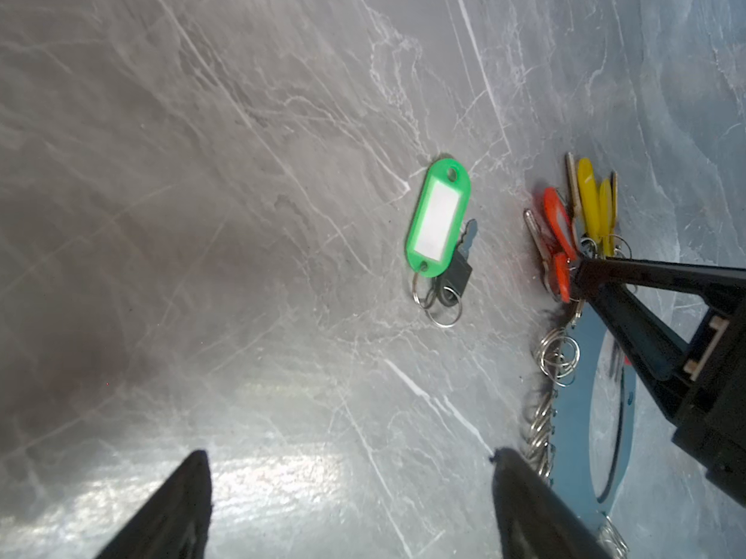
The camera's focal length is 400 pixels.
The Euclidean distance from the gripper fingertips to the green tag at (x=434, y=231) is 10.0 cm.
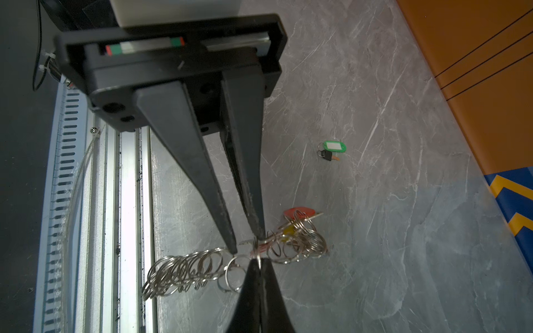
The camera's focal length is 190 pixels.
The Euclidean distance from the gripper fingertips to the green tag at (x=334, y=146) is 33.1 cm.
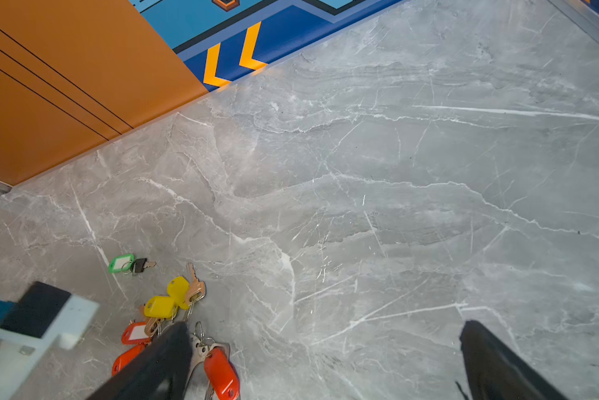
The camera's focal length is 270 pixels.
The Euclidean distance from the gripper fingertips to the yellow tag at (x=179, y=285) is 30.3 cm.
